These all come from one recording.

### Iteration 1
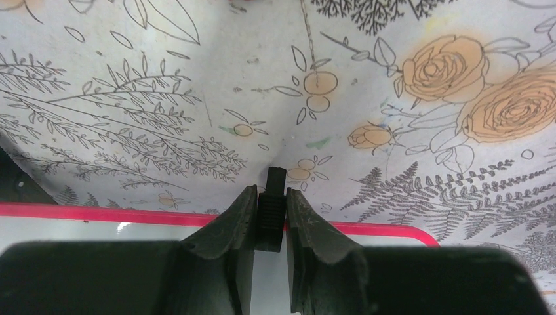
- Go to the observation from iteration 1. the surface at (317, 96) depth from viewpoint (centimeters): 11.1
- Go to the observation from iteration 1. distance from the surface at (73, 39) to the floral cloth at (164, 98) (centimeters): 3.5

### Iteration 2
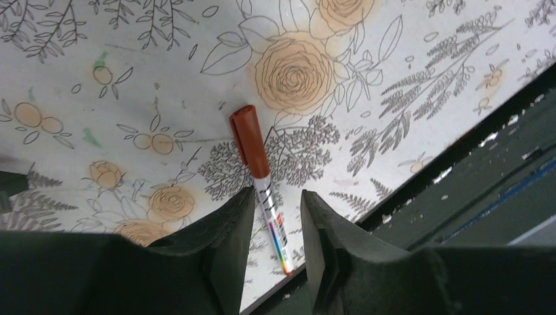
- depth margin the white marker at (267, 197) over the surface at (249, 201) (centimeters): 3.4
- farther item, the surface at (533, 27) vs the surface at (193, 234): surface at (533, 27)
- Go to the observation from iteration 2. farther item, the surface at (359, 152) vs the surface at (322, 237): surface at (359, 152)
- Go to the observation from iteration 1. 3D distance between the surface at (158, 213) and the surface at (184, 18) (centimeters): 9.6
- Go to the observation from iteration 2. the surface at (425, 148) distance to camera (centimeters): 17.6
